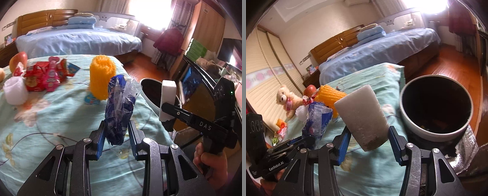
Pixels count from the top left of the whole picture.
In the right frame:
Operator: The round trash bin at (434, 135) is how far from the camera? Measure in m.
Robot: It's roughly 0.126m from the lens.
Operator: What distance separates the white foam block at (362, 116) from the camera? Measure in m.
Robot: Somewhere near 0.102m.
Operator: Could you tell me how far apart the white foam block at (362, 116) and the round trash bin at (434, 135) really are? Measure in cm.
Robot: About 13.2cm apart.
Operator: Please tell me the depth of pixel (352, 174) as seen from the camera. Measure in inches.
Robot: About 4.6in.
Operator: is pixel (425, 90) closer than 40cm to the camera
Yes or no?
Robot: yes
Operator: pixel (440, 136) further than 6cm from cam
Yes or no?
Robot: yes
